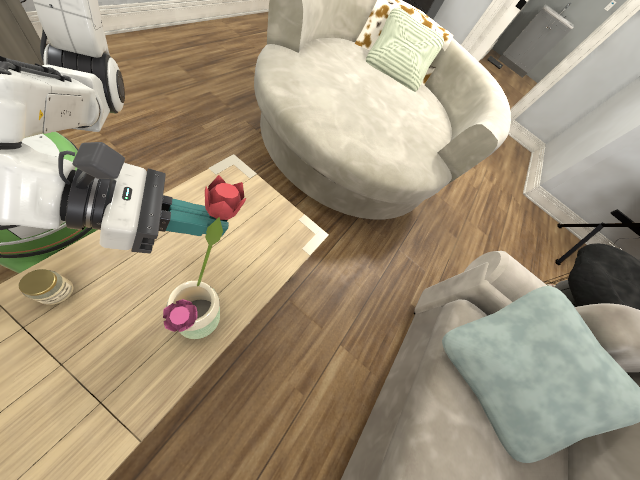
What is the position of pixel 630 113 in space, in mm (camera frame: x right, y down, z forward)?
(2663, -1085, 2139)

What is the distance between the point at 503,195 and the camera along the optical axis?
8.267 ft

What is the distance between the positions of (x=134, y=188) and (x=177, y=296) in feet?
1.320

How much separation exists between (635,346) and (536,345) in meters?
0.277

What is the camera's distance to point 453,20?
2934 millimetres

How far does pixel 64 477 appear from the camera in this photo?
510mm

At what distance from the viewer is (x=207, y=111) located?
1.724 metres

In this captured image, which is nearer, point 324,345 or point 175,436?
point 175,436

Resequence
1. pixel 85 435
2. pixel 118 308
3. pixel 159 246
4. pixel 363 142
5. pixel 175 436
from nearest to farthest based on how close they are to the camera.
1. pixel 85 435
2. pixel 118 308
3. pixel 159 246
4. pixel 175 436
5. pixel 363 142

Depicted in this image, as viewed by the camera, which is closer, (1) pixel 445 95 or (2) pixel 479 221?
(1) pixel 445 95

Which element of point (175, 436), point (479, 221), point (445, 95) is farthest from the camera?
point (479, 221)

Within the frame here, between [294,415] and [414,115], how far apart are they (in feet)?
5.819

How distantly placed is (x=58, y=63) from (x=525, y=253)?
2877 mm

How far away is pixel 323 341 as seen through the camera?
1.264 metres

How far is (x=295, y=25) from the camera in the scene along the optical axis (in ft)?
4.459

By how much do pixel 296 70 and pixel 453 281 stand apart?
1.403m

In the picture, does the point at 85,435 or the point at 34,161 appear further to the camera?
the point at 85,435

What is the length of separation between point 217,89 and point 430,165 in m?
1.620

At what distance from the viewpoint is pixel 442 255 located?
183.3cm

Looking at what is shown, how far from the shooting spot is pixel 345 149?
3.957 ft

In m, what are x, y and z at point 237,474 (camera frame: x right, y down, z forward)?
(-0.309, 0.878, 0.934)

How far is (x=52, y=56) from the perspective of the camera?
40.0 centimetres

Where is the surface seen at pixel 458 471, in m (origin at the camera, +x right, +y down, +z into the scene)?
(0.406, 0.679, 0.732)
